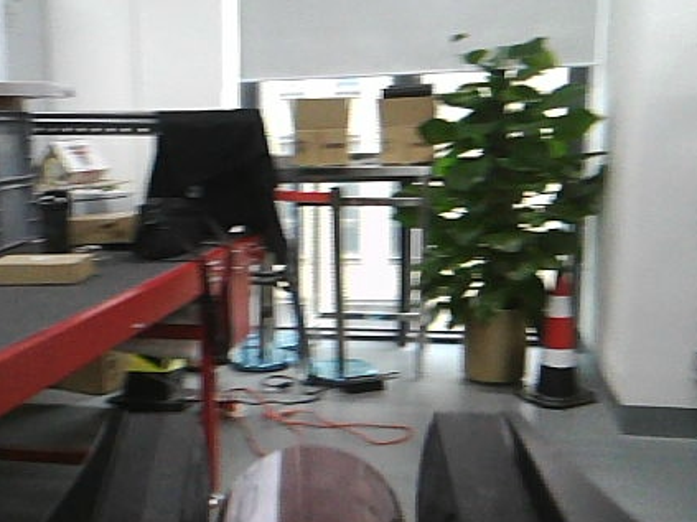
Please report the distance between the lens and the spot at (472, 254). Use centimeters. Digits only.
373

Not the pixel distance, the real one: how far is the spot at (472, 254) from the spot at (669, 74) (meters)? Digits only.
1.11

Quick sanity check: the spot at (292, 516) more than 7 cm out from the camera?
Yes.

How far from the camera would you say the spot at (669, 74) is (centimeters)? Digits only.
312

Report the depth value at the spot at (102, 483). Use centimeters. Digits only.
9

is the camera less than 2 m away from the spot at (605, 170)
No.

